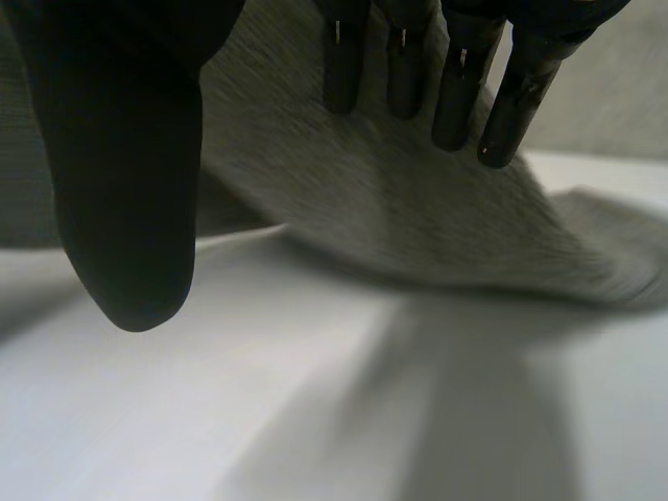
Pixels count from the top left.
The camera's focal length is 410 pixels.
Quick one: depth of the surface at 639,174? Use centimetres. Just the number.
=> 49.2
How much distance separates the camera from the surface at 612,78? Use centimetres. Just the number.
=> 52.2
What is the distance between the camera and the surface at 581,125? Use centimetres. Just the number.
=> 55.8
What is the distance between the camera and the surface at 562,184? Use centimetres. Just the number.
=> 46.4
How far is it from the surface at 639,174 over to the surface at 655,124? Use centimetres. Just the number.
=> 8.6
